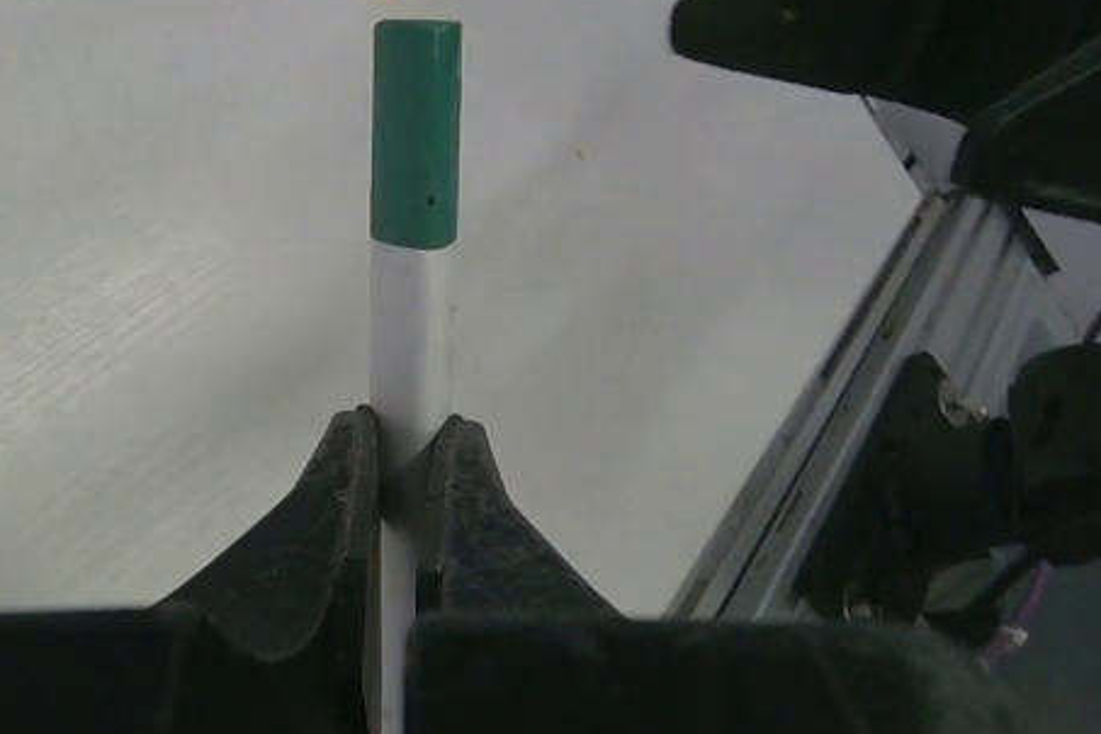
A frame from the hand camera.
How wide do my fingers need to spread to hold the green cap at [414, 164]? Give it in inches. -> 0.5 in
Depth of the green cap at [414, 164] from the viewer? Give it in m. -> 0.131 m
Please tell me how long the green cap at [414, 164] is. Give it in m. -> 0.030 m
